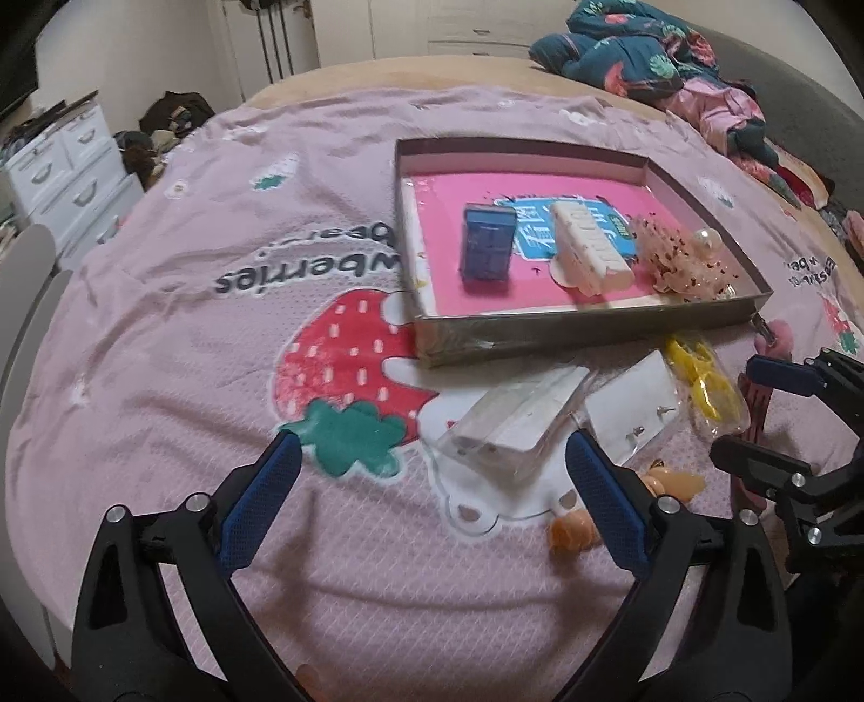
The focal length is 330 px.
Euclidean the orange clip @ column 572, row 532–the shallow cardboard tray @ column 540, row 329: 3.8 inches
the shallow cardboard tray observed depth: 6.2 inches
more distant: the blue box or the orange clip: The blue box
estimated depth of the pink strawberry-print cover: 7.5 inches
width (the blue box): 1.2 inches
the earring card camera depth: 5.6 inches
